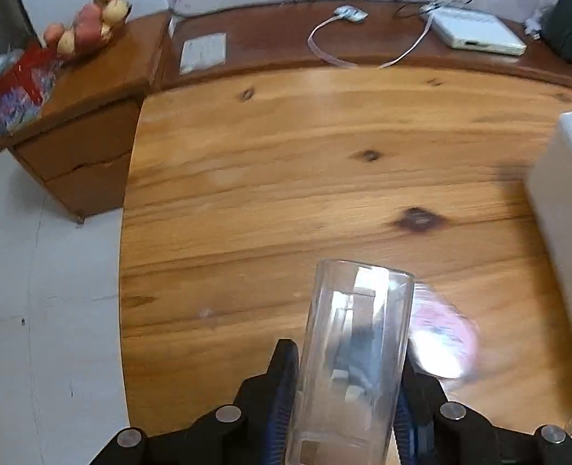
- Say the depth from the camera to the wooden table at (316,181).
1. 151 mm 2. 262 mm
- 2
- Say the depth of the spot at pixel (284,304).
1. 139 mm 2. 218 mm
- 2
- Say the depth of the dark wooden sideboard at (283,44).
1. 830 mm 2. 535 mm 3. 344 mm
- 1
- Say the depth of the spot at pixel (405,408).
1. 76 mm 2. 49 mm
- 1
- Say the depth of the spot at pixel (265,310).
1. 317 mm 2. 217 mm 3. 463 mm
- 2
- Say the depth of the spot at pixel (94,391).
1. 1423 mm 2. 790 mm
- 2
